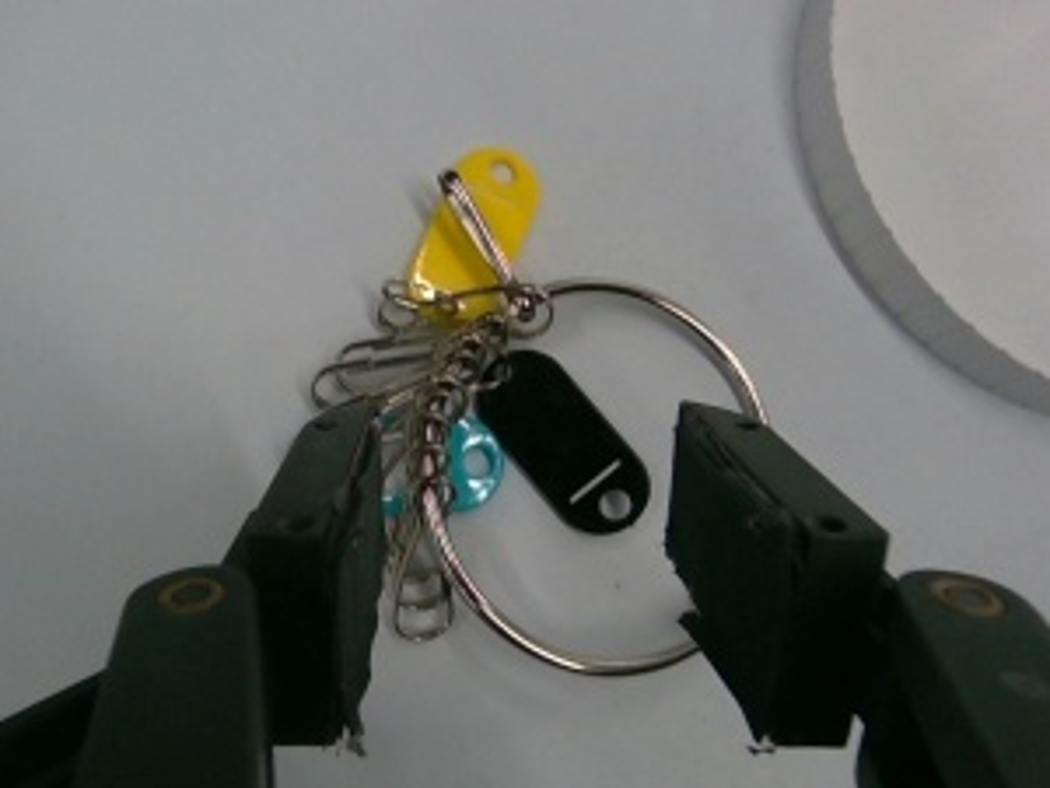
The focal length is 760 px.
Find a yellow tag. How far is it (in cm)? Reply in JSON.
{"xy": [446, 271], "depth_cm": 17.5}
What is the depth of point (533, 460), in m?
0.171
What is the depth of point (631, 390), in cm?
18.2
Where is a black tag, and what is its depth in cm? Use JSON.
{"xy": [582, 464], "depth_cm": 16.9}
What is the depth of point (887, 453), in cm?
18.8
